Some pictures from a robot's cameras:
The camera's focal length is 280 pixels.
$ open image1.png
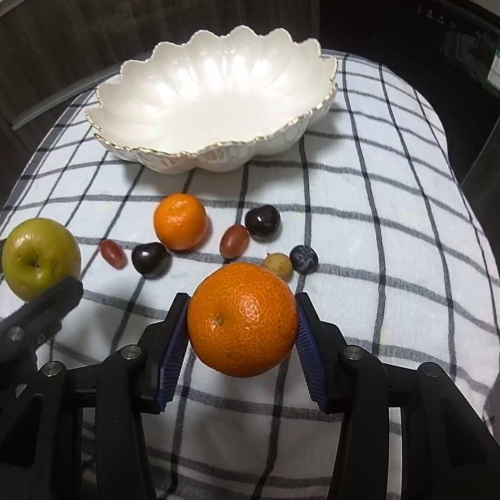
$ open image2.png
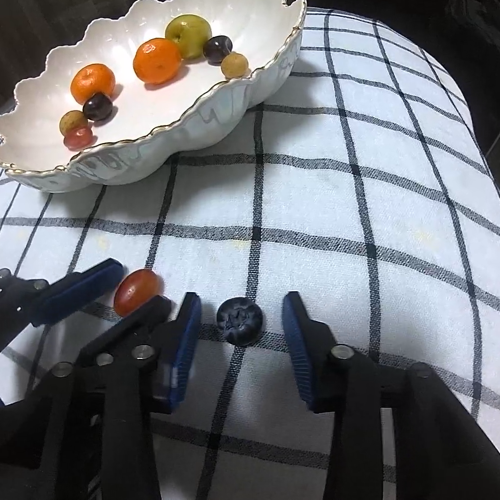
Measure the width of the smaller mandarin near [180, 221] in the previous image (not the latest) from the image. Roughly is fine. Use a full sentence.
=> The width across the smaller mandarin near [180, 221] in the previous image (not the latest) works out to 4 cm.
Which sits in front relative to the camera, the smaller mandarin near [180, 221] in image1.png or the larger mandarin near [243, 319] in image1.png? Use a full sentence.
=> When the smaller mandarin near [180, 221] in image1.png and the larger mandarin near [243, 319] in image1.png are compared by distance to the camera, the closer is the larger mandarin.
